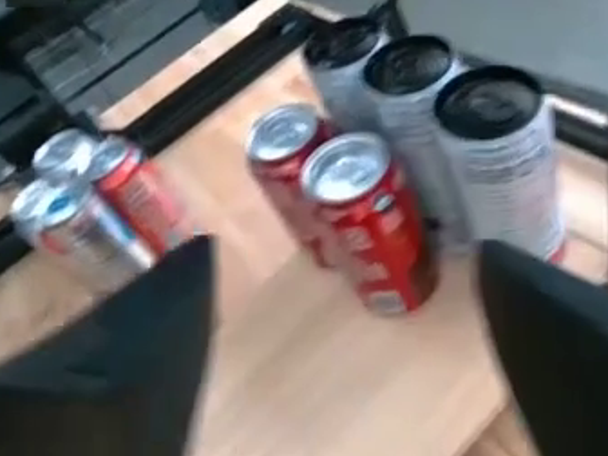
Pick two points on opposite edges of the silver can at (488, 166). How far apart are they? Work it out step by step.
Real span ≈ 5.2 cm
Endpoints: (452, 171), (556, 159)
Span in pixels = √((556 - 452)² + (171 - 159)²) = 105 px
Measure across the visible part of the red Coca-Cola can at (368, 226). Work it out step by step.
Real span ≈ 5.4 cm
Endpoints: (337, 242), (416, 203)
Span in pixels = √((416 - 337)² + (242 - 203)²) = 88 px
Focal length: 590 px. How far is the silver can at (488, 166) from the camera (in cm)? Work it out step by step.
Distance from the camera = focal length × real span / span in pixels = 590 × 5.2 / 105 = 29.2 cm
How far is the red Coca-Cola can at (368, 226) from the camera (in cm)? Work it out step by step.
Distance from the camera = focal length × real span / span in pixels = 590 × 5.4 / 88 = 36.2 cm
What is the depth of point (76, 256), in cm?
52.8
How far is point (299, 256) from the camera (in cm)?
48.4
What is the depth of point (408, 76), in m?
0.34
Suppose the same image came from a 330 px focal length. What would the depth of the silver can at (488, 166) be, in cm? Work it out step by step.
Distance from the camera = focal length × real span / span in pixels = 330 × 5.2 / 105 = 16.3 cm
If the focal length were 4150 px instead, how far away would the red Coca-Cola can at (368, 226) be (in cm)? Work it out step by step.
Distance from the camera = focal length × real span / span in pixels = 4150 × 5.4 / 88 = 254.7 cm
